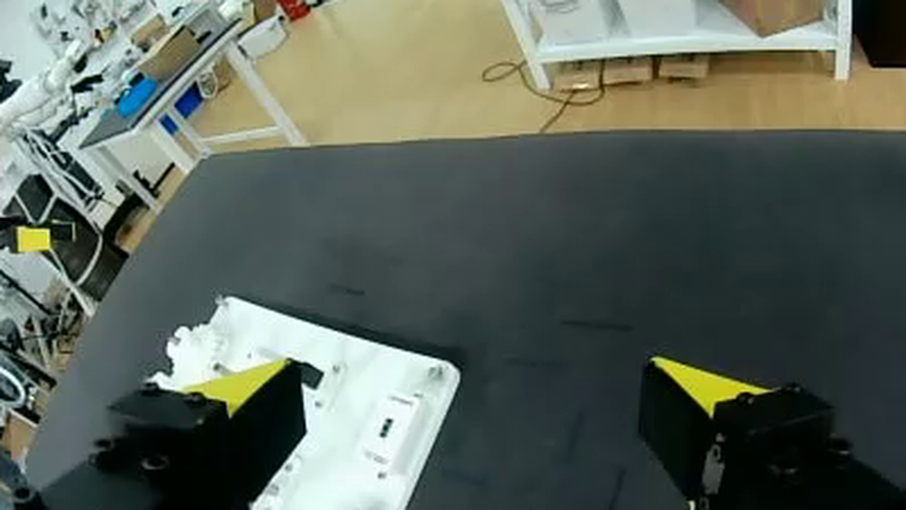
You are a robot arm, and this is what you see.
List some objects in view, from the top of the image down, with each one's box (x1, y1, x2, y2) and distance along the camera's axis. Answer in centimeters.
cardboard box: [140, 27, 202, 84], 143.2 cm
cardboard box: [659, 52, 709, 79], 138.0 cm
cardboard box: [602, 57, 655, 86], 149.7 cm
cardboard box: [550, 61, 602, 93], 163.5 cm

